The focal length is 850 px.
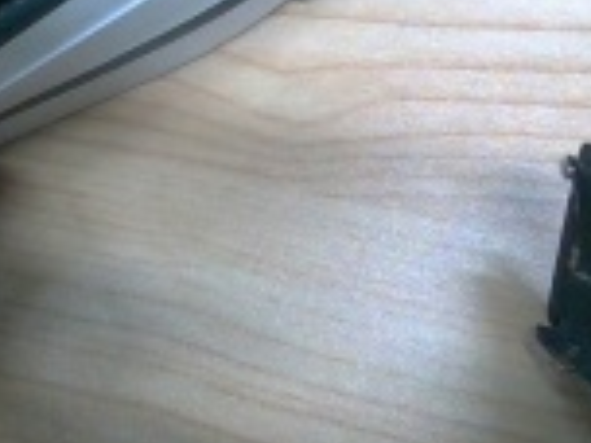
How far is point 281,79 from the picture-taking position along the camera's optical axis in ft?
0.40

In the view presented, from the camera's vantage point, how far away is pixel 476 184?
0.12m

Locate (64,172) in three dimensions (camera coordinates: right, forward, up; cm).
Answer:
(-3.1, 11.2, 0.7)

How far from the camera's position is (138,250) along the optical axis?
0.11 meters

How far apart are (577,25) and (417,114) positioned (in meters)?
0.03

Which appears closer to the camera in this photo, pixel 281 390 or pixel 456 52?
pixel 281 390

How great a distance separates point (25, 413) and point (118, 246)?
24mm

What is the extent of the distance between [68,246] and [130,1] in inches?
1.30

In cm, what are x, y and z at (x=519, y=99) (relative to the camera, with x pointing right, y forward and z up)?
(3.1, 12.4, 1.8)

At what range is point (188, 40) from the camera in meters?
0.11

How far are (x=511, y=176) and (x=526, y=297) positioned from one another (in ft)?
0.06

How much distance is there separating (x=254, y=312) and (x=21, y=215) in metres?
0.03

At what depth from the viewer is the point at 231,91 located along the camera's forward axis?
120 millimetres

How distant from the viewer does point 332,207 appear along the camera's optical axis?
11.4cm

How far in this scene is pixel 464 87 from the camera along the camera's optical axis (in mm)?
124

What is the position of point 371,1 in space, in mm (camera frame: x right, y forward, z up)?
(11, 129, 34)

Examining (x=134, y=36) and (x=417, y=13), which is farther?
(x=417, y=13)

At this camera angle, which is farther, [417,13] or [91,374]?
[417,13]

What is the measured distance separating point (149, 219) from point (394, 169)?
0.111 feet

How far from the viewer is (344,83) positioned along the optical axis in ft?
0.40

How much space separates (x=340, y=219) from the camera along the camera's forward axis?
114 mm
